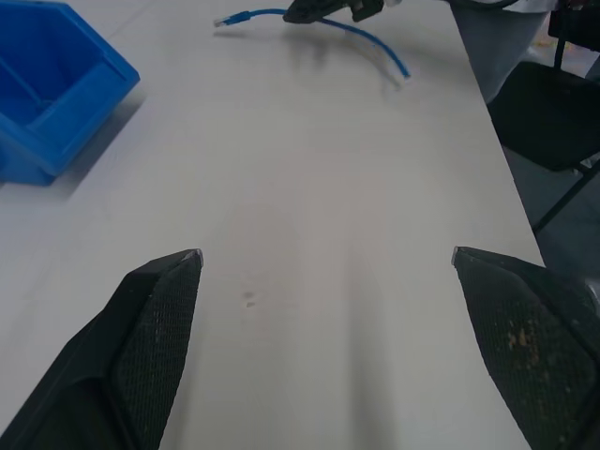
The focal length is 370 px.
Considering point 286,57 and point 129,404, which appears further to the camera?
point 286,57

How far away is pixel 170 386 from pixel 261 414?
0.307 ft

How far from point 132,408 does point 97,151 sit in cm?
26.3

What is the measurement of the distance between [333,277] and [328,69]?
24.7 cm

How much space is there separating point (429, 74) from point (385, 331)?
29.6 cm

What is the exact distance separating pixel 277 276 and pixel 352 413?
0.08m

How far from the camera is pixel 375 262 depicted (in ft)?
0.71

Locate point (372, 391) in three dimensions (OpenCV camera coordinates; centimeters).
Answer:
(3.3, 7.6, 17.0)

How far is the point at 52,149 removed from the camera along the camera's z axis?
0.22m

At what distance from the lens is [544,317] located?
0.216ft

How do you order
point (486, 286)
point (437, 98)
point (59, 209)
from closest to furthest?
point (486, 286) < point (59, 209) < point (437, 98)

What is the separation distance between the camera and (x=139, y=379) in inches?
2.52

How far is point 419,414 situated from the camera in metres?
0.16

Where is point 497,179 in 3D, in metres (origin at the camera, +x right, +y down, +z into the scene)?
(0.149, -0.036, 0.277)

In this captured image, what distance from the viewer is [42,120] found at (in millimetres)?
222

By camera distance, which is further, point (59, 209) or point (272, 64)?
point (272, 64)

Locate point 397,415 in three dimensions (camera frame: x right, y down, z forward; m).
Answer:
(0.044, 0.085, 0.163)

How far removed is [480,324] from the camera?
89 millimetres

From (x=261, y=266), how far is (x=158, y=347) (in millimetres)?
138

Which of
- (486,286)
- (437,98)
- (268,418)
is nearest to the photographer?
(486,286)

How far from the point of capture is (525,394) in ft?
0.23

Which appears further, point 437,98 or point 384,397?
point 437,98

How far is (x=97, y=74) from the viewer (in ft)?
0.87
